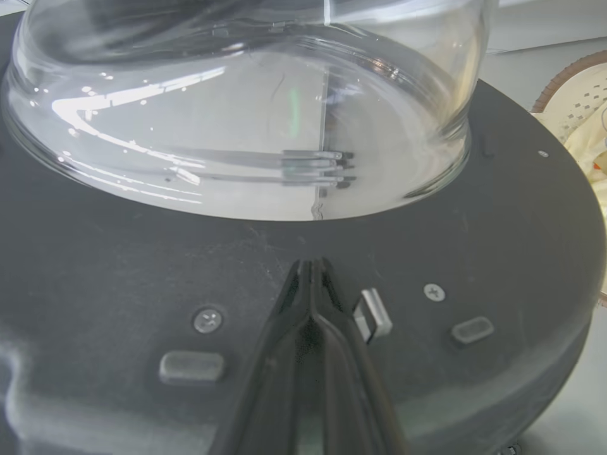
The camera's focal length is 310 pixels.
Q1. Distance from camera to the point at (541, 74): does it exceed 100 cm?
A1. No.

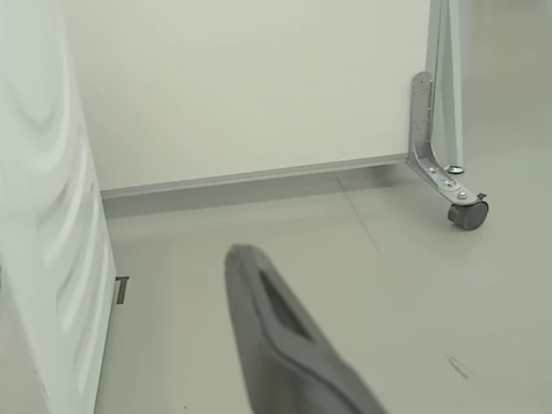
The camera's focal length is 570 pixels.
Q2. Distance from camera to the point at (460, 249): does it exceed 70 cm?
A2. Yes.

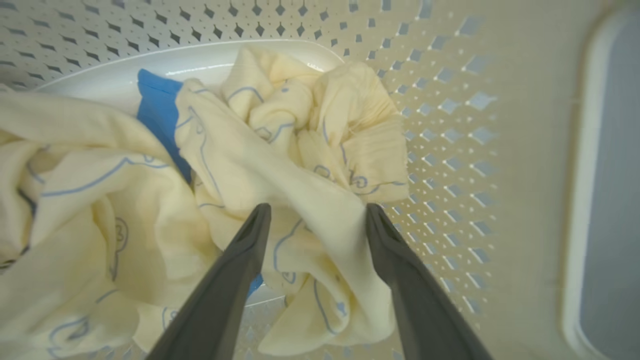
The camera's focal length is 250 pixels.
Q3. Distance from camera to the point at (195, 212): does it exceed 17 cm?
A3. No.

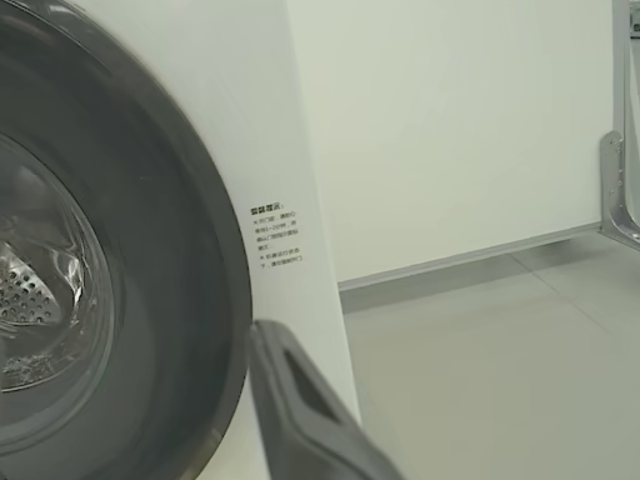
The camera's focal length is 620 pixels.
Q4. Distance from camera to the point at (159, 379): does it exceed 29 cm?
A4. Yes.

